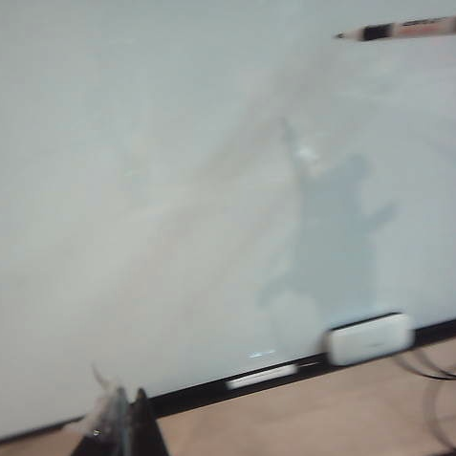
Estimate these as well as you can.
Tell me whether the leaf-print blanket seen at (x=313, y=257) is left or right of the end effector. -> The camera can't see the leaf-print blanket from here.
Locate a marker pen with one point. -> (x=401, y=31)
